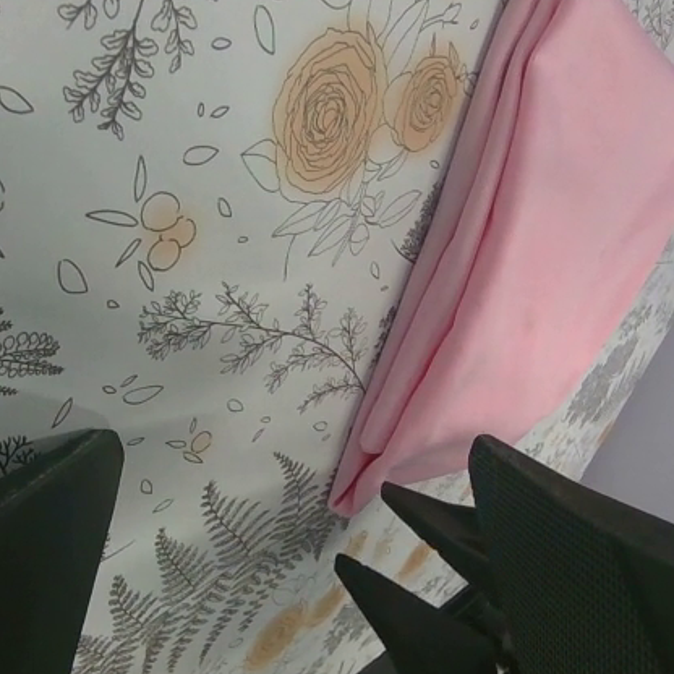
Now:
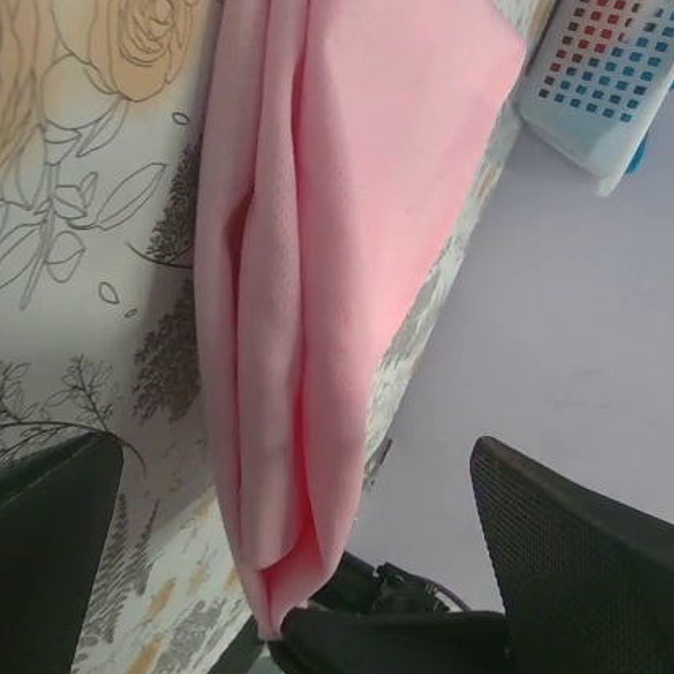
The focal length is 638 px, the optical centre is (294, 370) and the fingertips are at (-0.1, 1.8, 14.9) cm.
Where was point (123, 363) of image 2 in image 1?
[373, 324]
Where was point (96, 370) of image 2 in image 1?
[358, 321]
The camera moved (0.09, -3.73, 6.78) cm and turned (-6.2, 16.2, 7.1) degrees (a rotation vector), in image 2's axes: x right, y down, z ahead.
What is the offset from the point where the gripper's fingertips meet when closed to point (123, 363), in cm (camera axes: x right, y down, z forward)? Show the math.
In image 1: (373, 324)
Lens distortion: small
Without the rotation = (373, 324) rotated by (6.2, -16.2, -7.1) degrees = (181, 255)
Parallax in y = 255 - 363 = -108 px
Pixels from centre = 255 - 370 = -115 px
Depth = (focal length * move down - pixels from centre * move ahead) / parallax = (638 * (-3.73) - (-115) * 6.78) / (-108) = (-2379.74 - (-779.7)) / (-108) = -1600.04 / (-108) = 14.8 cm
Right of the camera = (x - centre x) * depth / focal length = (123 - 294) * 14.8 / 638 = -4.0 cm
Down from the camera = (y - centre y) * depth / focal length = (363 - 370) * 14.8 / 638 = -0.2 cm
Offset = (right, down, depth) - fingertips = (-4.0, -0.2, 14.8) - (-0.1, 1.8, 14.9) = (-3.9, -2.0, -0.1) cm
Between the fingers? maybe
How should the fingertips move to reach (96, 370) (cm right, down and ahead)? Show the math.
In image 1: (358, 321)
Lens distortion: small
Without the rotation = (358, 321) rotated by (6.2, -16.2, -7.1) degrees = (165, 253)
Parallax in y = 253 - 370 = -117 px
Pixels from centre = 253 - 370 = -117 px
Depth = (focal length * move down - pixels from centre * move ahead) / parallax = (638 * (-3.73) - (-117) * 6.78) / (-117) = (-2379.74 - (-793.26)) / (-117) = -1586.48 / (-117) = 13.6 cm
Right of the camera = (x - centre x) * depth / focal length = (96 - 294) * 13.6 / 638 = -4.2 cm
Down from the camera = (y - centre y) * depth / focal length = (370 - 370) * 13.6 / 638 = 0.0 cm
Offset = (right, down, depth) - fingertips = (-4.2, 0.0, 13.6) - (-0.1, 1.8, 14.9) = (-4.1, -1.8, -1.3) cm
Between the fingers? no
